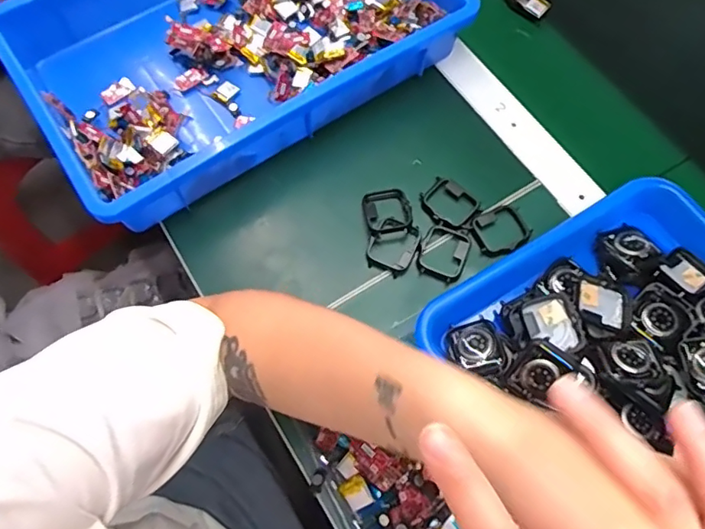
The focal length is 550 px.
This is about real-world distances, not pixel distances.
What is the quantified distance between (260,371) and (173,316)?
62 mm

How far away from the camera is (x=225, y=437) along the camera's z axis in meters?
0.608

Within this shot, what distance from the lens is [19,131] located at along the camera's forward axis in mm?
890

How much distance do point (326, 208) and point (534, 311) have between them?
0.624 ft

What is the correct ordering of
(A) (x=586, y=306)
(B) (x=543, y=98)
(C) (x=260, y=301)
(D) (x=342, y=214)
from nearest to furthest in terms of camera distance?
(C) (x=260, y=301), (A) (x=586, y=306), (D) (x=342, y=214), (B) (x=543, y=98)

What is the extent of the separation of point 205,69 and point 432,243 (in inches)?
10.57

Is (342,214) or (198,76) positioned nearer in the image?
(342,214)

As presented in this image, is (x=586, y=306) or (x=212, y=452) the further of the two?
(x=212, y=452)

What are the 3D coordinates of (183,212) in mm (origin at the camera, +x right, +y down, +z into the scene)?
(-143, -44, 464)

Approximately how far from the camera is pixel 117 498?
0.252m

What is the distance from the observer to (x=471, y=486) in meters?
0.181

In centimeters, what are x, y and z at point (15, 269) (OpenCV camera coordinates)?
(-85.4, 1.3, 139.0)

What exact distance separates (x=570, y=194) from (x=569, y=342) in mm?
152

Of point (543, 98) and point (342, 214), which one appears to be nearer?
point (342, 214)

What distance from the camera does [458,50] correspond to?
532 mm

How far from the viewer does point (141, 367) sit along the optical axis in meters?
0.283

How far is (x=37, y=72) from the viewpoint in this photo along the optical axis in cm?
53.8

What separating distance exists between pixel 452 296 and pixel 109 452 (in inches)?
9.59

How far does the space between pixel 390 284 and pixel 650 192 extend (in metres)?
0.214

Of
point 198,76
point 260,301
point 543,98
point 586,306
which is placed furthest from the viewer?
point 543,98

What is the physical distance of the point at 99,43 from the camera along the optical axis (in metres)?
0.554

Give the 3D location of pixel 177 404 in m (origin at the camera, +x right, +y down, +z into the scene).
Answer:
(-0.090, 0.072, 0.281)

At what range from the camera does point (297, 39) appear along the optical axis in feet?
1.741
